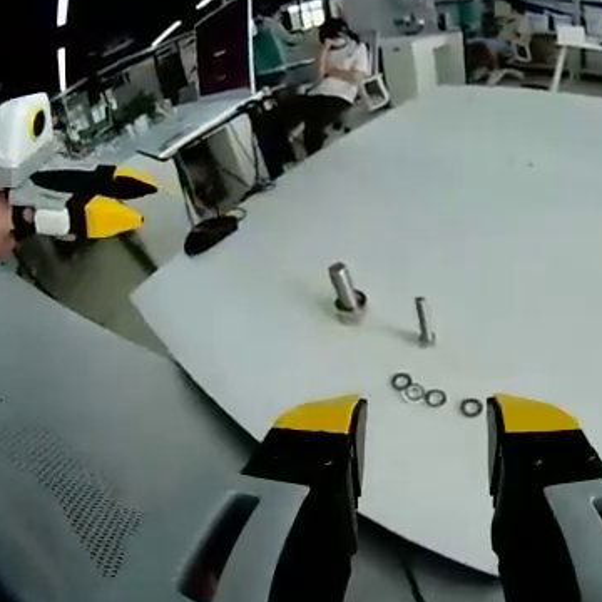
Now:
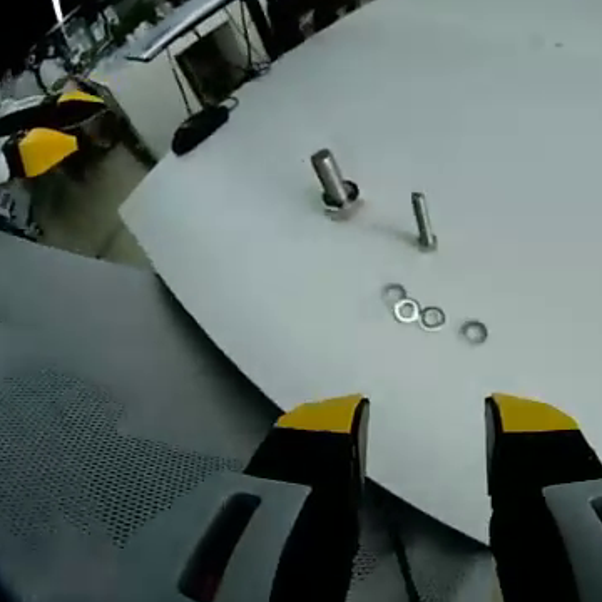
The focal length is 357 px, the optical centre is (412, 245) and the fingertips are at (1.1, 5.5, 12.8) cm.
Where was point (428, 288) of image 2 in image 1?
[430, 375]
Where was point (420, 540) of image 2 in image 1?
[433, 579]
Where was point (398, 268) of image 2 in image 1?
[404, 360]
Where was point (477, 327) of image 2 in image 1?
[474, 403]
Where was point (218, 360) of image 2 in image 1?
[238, 438]
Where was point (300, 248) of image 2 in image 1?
[315, 345]
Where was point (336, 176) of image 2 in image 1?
[349, 285]
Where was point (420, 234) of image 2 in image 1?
[422, 333]
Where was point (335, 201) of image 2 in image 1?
[345, 307]
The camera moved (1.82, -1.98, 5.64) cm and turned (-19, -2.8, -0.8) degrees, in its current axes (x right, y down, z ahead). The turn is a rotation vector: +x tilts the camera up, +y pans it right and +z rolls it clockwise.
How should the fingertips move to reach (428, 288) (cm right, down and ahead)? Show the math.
Same point in image 1: (430, 375)
Lens distortion: too large to triangulate
Depth by eye: about 26.8 cm
Right of the camera = (x - centre x) * depth / focal length = (428 - 412) * 26.8 / 357 = 1.2 cm
Down from the camera = (y - centre y) * depth / focal length = (288 - 245) * 26.8 / 357 = 3.2 cm
Offset = (right, down, depth) - fingertips = (1.2, 3.2, 26.8) - (1.1, 5.5, 12.8) = (0.1, -2.3, 14.0) cm
Between the fingers? no
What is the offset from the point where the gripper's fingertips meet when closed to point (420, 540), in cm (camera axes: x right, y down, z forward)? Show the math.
Same point in image 1: (433, 579)
Lens distortion: too large to triangulate
Depth by eye: about 16.5 cm
Right of the camera: about 0.5 cm
Down from the camera: about 18.5 cm
Offset = (right, down, depth) - fingertips = (0.5, 18.5, 16.5) - (1.1, 5.5, 12.8) = (-0.6, 13.0, 3.7) cm
Between the fingers? no
